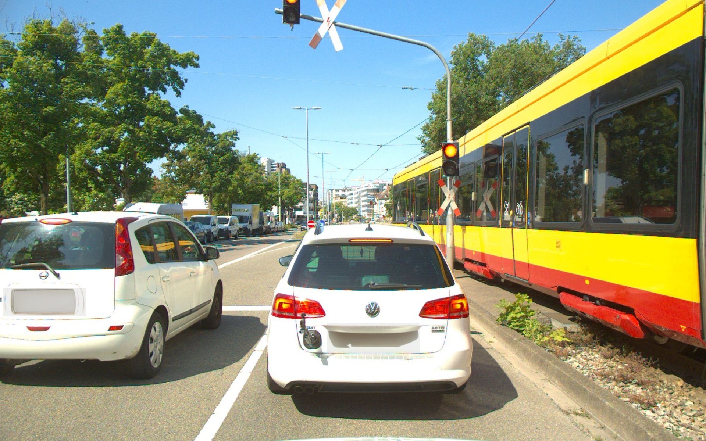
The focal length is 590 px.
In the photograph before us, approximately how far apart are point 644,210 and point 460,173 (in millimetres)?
7454

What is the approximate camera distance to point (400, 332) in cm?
456

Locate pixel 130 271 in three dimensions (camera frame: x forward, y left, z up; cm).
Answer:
(536, 207, -47)

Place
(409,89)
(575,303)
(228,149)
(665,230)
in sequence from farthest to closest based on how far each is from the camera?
(228,149) > (409,89) > (575,303) > (665,230)

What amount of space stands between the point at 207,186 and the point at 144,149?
20.5 meters

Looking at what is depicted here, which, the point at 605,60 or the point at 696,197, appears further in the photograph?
the point at 605,60

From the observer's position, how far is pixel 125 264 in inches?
210

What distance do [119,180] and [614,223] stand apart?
34214 mm

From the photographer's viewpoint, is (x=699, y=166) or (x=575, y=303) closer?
(x=699, y=166)

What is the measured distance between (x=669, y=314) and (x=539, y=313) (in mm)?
2173

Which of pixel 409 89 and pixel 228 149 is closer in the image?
pixel 409 89

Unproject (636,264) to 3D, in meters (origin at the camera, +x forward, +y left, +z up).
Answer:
(6.16, -2.88, -0.47)

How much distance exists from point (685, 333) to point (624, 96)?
245 cm

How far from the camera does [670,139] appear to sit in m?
5.55

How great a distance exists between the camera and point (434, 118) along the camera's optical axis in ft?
197

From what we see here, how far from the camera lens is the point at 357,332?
14.7 feet

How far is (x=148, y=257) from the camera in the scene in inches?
225

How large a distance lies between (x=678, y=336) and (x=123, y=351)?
16.8ft

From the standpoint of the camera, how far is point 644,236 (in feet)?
19.5

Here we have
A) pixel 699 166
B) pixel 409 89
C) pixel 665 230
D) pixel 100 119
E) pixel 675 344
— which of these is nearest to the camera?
pixel 699 166

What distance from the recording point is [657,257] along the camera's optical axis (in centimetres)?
578

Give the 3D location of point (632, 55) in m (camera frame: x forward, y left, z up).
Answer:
(6.17, -2.84, 1.60)

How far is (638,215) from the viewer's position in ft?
19.9
